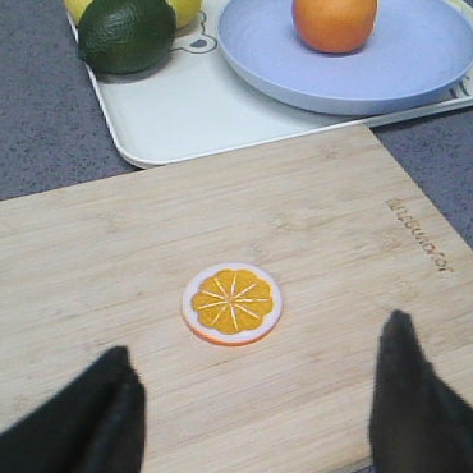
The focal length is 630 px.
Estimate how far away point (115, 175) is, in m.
0.448
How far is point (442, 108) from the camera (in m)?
0.510
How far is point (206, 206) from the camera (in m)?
0.410
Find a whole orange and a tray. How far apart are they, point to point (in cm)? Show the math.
Whole orange: pixel (334, 5), depth ≈ 52.0 cm
Tray: pixel (188, 109), depth ≈ 50.3 cm
Difference across the image ≈ 14.8 cm
Depth difference = 52.0 − 50.3 = 1.7 cm
Total distance = √(difference across the image² + depth difference²) = √(14.8² + 1.7²) = 14.9 cm
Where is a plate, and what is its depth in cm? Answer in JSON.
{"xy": [421, 47], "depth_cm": 57.4}
